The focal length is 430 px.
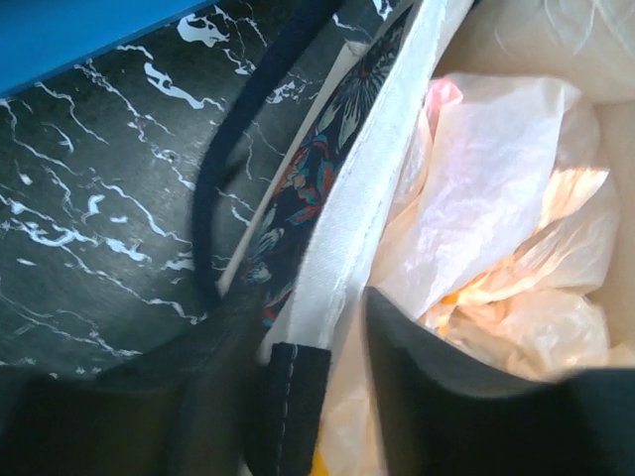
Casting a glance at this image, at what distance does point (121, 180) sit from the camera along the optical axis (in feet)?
1.068

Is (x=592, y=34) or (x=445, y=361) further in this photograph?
(x=592, y=34)

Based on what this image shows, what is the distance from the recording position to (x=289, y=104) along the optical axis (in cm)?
36.7

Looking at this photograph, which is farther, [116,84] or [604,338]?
[116,84]

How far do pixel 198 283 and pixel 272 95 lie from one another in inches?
6.58

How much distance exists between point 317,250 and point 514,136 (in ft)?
0.359

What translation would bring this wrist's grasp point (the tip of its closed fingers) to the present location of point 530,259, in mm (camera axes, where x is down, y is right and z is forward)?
(-8, 113, 72)

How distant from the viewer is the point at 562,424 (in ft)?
0.109

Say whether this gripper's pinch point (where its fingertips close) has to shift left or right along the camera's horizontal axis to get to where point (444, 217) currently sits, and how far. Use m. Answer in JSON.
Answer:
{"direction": "right", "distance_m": 0.051}

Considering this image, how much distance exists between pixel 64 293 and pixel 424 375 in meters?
0.315

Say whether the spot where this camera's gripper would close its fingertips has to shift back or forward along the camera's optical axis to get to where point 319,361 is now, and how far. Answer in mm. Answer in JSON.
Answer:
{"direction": "back", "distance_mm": 29}

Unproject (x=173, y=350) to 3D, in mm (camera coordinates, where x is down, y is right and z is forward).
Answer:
(23, -29, 86)

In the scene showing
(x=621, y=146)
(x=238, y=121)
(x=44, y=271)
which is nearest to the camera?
(x=621, y=146)

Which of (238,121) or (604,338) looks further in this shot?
(238,121)

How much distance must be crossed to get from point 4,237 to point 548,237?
35.1 cm

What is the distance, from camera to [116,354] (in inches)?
12.70

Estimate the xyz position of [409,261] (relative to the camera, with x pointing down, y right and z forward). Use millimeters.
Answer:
(9, 34, 160)

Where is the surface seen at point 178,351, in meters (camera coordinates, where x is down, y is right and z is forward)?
(0.023, -0.028, 0.086)

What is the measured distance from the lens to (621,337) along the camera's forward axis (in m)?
0.225

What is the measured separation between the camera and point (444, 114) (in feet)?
0.603

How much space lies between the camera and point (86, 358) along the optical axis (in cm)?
31.6

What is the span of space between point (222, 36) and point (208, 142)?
0.291ft

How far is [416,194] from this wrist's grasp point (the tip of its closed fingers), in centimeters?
5.8

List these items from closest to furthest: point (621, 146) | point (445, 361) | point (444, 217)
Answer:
1. point (445, 361)
2. point (444, 217)
3. point (621, 146)

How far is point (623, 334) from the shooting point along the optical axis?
0.223m

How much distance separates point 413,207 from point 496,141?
0.048 m

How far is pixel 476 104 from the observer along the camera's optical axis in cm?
18.6
